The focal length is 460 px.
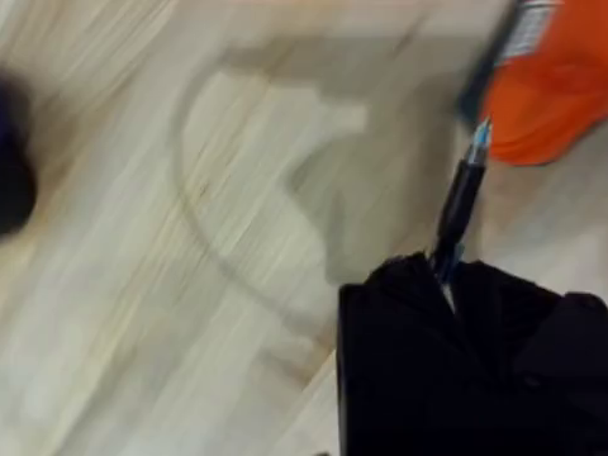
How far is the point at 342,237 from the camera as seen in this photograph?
33.3 cm

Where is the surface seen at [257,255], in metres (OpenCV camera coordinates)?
(-0.034, 0.020, 0.342)

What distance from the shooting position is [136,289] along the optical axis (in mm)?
356

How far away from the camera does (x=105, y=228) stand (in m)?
0.349

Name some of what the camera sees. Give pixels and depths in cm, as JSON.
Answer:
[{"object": "black pen", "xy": [461, 208], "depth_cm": 19.4}]

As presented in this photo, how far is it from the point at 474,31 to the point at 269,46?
0.445 ft

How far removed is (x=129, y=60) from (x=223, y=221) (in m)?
0.126

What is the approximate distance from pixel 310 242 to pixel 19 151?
0.213m

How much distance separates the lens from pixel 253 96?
12.58 inches

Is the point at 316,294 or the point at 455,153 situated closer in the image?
the point at 455,153

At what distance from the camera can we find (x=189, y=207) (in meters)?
0.339

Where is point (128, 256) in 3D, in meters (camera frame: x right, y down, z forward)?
(-0.130, 0.021, 0.351)

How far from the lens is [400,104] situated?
311 mm

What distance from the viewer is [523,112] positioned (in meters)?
0.248

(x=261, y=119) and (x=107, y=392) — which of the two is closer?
(x=261, y=119)

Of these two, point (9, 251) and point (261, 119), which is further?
point (9, 251)

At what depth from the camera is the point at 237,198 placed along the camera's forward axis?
335 mm

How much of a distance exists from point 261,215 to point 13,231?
0.597 ft
